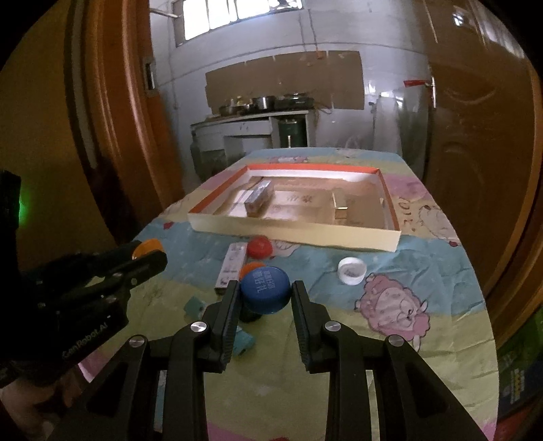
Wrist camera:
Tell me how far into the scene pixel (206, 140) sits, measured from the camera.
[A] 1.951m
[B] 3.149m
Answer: A
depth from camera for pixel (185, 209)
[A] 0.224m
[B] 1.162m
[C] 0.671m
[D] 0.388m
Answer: D
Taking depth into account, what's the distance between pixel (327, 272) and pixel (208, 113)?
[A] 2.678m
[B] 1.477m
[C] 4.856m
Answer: A
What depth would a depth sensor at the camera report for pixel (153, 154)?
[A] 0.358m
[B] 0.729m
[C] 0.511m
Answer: A
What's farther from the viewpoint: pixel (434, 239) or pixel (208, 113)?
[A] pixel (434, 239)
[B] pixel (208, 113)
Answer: B
